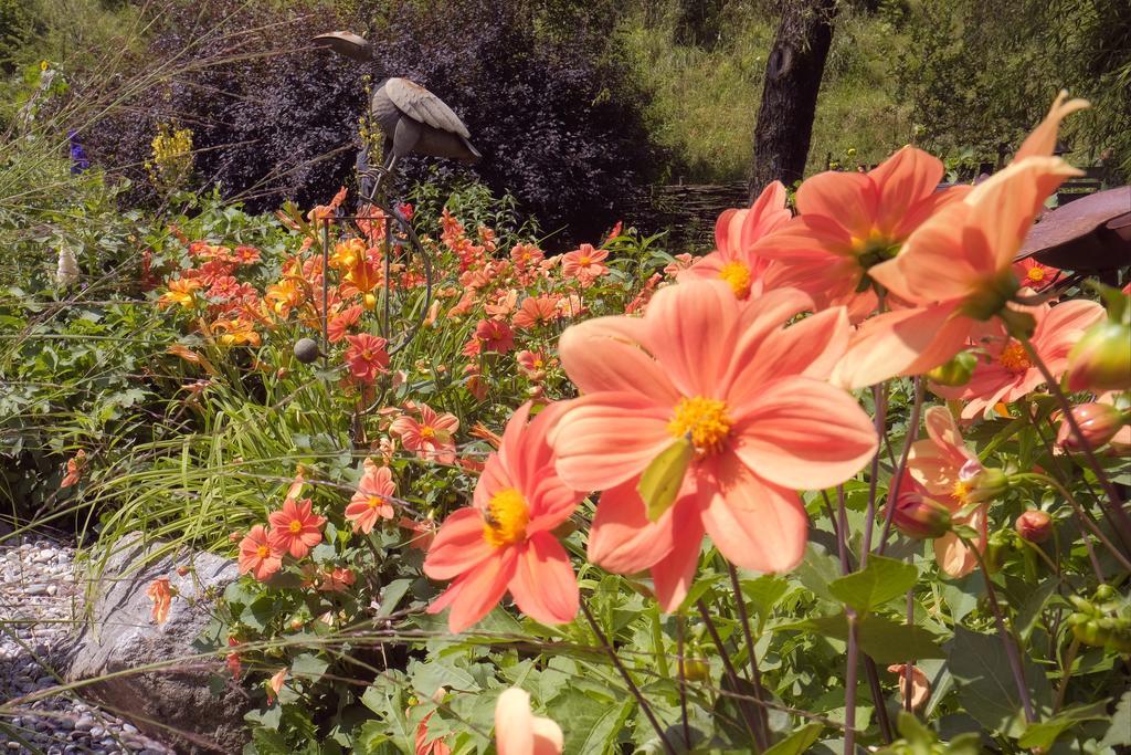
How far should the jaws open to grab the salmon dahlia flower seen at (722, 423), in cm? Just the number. 10.2
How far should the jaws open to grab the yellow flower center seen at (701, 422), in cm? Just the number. 1.8
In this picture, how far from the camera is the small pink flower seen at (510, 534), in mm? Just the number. 436
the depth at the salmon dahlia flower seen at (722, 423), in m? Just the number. 0.394
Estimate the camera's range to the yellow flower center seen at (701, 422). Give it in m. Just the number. 0.390
